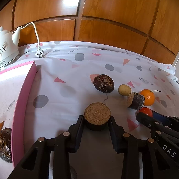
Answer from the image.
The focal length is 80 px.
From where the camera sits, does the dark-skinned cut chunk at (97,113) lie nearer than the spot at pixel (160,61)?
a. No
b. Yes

b. Yes

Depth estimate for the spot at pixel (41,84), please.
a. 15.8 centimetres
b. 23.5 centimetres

a. 15.8 centimetres

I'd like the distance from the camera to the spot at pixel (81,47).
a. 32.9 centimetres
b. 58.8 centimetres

a. 32.9 centimetres

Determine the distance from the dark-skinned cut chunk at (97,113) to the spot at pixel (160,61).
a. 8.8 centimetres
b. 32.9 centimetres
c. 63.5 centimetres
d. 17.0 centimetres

c. 63.5 centimetres

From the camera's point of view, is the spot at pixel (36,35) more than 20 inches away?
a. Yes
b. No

b. No

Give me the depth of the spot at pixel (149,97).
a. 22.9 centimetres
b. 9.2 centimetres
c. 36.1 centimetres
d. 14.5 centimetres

d. 14.5 centimetres

